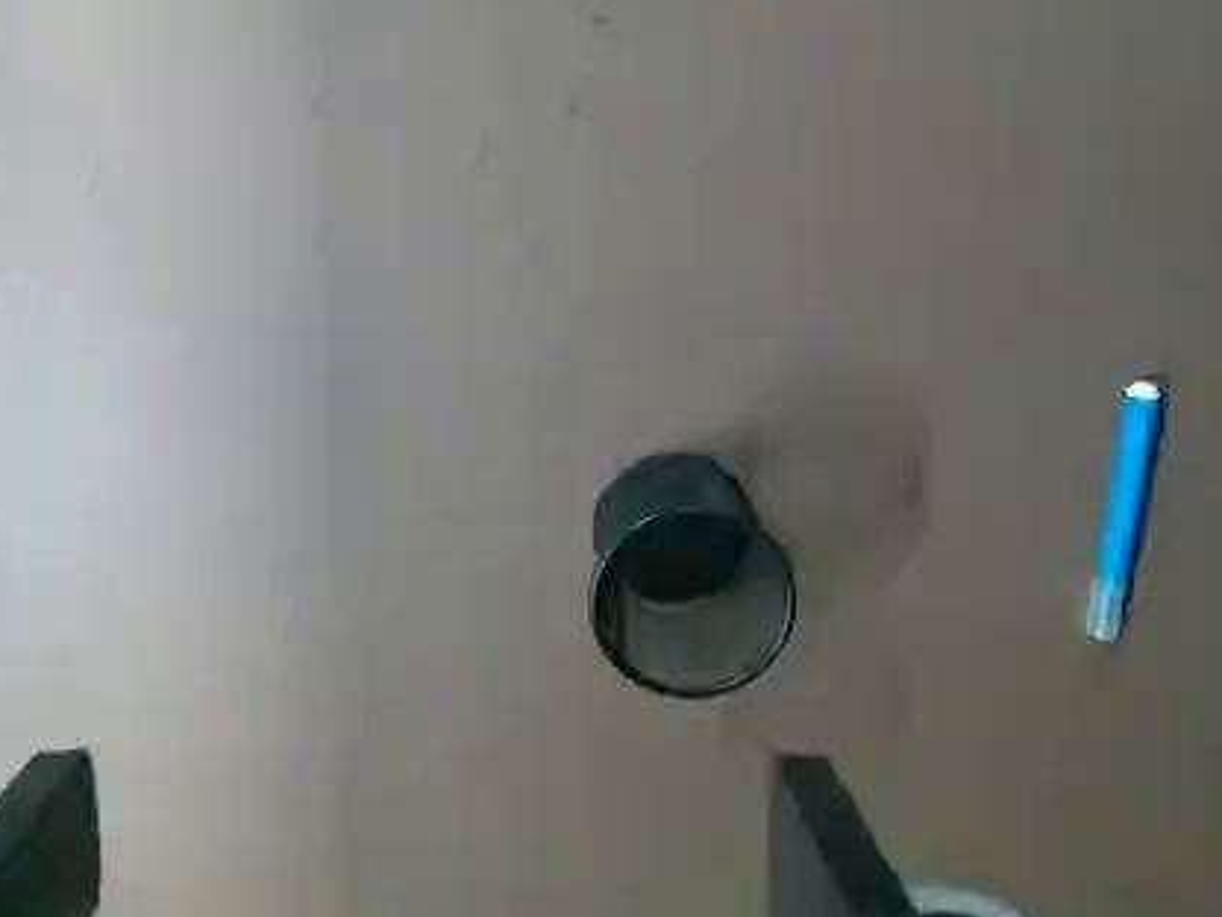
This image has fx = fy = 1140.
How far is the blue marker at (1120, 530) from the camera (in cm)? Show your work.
Actual span ≈ 13.9 cm
Endpoints: (1101, 642), (1147, 381)
Apparent span = √((1147 - 1101)² + (642 - 381)²) = 265 px
Distance = focal length · actual span / apparent span = 1140 · 13.9 / 265 = 59.8 cm
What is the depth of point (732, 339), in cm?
57.0
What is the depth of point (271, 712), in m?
0.628
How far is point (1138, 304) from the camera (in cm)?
55.3
